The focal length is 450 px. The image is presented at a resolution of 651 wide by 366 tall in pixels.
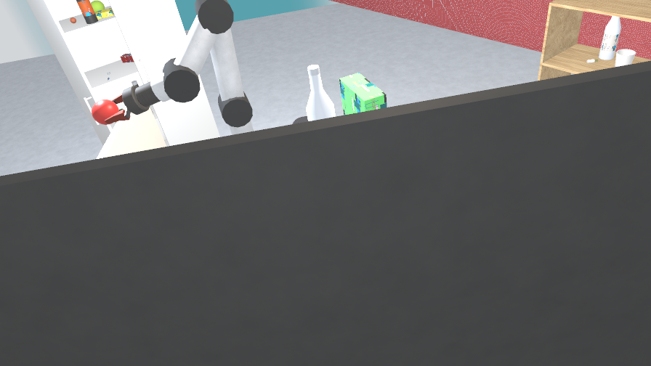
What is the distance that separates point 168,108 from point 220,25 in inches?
69.85

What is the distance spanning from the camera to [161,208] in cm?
49.6

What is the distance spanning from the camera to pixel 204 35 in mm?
1157

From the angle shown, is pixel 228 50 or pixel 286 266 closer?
pixel 286 266

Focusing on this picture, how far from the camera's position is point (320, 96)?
3.845 feet

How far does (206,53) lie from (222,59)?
5.5 centimetres

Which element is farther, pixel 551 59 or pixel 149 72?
pixel 149 72

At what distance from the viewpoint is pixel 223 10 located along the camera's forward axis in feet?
3.752

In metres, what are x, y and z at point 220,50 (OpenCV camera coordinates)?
(-0.282, -0.357, 1.211)

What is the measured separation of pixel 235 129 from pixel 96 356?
0.826m

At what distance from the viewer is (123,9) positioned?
94.80 inches

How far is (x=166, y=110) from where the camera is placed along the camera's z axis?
2.783m

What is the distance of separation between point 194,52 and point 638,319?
1097mm

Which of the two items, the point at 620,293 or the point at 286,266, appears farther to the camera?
the point at 620,293

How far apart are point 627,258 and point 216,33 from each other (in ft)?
3.335

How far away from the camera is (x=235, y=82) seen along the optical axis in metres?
1.273

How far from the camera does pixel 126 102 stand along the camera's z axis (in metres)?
1.187

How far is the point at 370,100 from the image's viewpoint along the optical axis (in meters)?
1.111

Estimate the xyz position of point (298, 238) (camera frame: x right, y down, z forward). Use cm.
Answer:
(-3.3, 6.7, 54.4)

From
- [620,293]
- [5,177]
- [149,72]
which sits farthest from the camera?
[149,72]

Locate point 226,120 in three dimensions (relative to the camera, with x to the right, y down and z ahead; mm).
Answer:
(-289, -181, 1310)

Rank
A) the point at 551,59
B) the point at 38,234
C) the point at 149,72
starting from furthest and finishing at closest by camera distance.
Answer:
the point at 149,72, the point at 551,59, the point at 38,234

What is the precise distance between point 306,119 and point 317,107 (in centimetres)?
12.7
